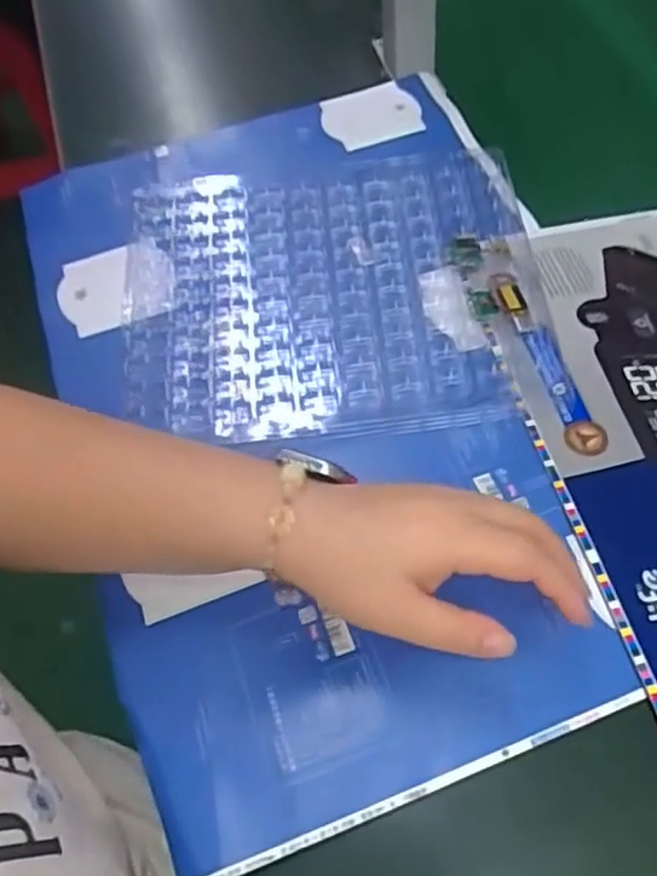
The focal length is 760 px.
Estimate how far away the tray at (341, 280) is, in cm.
53.7
